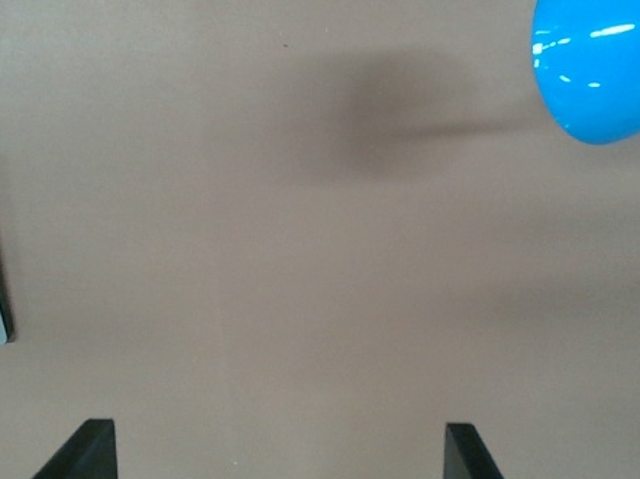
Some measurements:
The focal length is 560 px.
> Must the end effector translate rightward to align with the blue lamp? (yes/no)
Yes.
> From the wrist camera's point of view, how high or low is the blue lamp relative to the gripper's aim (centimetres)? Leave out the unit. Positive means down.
-15.3
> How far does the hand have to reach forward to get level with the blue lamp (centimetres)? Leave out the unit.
13.7
